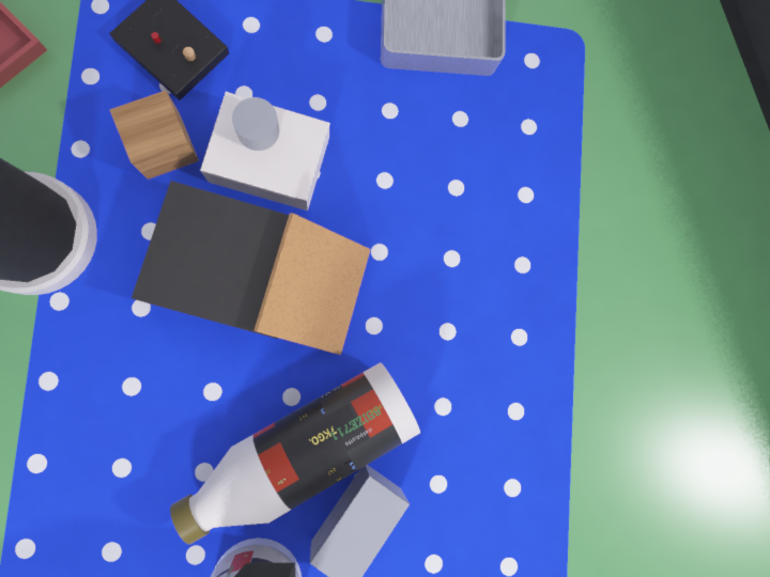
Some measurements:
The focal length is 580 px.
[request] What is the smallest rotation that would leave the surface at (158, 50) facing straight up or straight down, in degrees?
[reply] 0
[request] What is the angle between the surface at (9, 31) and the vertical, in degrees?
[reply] 90
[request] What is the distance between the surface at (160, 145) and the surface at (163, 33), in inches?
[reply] 4.2
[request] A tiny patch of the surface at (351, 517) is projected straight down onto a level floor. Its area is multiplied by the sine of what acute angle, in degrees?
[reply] 89
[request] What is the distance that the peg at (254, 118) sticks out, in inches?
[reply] 0.9
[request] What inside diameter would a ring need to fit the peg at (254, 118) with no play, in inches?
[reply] 1.2
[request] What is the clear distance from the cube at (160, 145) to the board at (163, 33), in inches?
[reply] 0.4
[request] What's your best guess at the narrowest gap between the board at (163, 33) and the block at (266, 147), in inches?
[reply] 1.3
